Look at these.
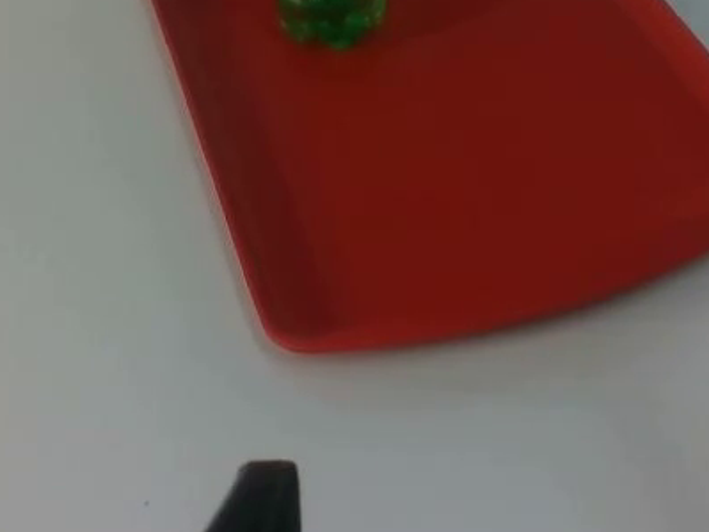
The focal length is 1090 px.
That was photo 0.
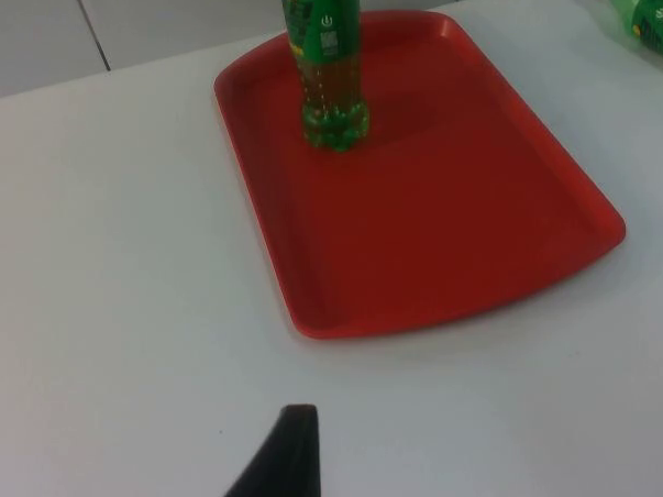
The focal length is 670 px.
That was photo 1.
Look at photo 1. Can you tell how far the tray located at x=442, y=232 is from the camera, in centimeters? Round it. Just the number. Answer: 53
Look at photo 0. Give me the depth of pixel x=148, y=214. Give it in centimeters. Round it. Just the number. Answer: 53
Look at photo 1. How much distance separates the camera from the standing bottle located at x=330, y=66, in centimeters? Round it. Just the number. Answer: 53
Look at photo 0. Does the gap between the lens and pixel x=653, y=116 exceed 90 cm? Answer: no
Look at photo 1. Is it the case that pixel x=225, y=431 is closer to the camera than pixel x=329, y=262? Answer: yes
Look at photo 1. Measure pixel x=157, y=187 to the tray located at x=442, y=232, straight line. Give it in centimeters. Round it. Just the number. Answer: 25
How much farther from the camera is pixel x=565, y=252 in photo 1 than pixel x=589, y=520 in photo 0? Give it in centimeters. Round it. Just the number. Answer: 8
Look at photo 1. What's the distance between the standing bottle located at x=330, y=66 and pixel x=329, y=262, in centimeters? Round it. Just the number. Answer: 15
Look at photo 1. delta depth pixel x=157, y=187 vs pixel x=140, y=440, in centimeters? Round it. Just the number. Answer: 16
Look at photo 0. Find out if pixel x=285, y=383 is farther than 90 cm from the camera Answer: no
